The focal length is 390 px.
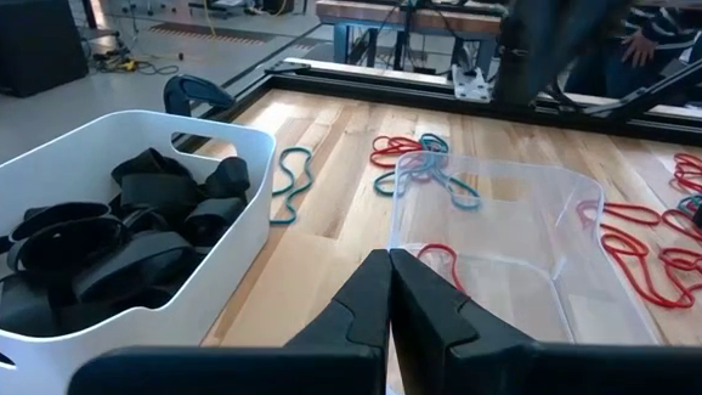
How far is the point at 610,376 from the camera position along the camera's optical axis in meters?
0.035

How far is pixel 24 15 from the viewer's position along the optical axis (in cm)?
257.4

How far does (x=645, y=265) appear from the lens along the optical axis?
1.035ft

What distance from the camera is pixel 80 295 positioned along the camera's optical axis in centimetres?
18.8

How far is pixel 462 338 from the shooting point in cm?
6.0

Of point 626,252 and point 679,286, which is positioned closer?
point 679,286

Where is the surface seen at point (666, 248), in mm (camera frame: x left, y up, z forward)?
(-275, -44, 335)

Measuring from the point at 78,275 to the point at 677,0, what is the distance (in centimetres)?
37.0

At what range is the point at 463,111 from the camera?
0.577 m

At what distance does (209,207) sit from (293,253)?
0.081 metres

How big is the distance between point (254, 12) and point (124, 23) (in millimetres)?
1669

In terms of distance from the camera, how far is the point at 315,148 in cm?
45.6

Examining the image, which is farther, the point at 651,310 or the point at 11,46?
the point at 11,46

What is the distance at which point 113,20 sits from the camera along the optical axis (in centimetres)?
392.8

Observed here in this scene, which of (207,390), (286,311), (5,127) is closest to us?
(207,390)

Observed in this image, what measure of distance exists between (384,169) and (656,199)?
0.943 ft

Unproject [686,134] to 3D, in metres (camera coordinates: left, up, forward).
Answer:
(-0.463, 0.087, 0.531)

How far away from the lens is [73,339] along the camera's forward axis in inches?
5.56

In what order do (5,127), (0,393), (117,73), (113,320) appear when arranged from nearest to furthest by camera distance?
(113,320)
(0,393)
(5,127)
(117,73)

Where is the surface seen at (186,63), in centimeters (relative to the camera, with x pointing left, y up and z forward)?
(138.4, 112.3, 331.5)

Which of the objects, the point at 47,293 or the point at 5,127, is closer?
the point at 47,293

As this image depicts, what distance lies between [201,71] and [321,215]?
325.0 cm

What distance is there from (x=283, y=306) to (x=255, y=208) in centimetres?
6.8
